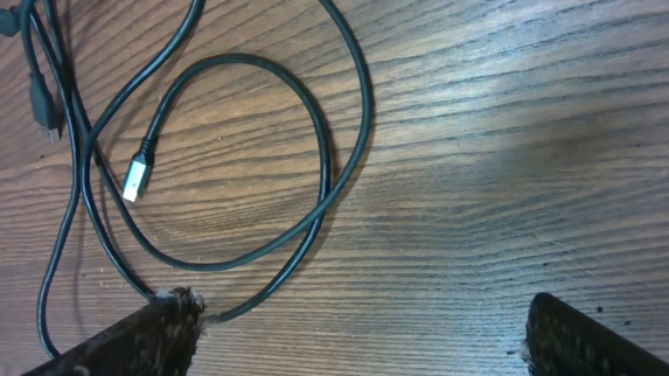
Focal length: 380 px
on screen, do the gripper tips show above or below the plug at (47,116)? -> below
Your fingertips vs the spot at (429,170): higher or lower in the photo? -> lower
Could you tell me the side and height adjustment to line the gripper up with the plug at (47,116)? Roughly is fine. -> 21 centimeters left; 0 centimeters up
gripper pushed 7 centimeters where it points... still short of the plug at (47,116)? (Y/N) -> Y
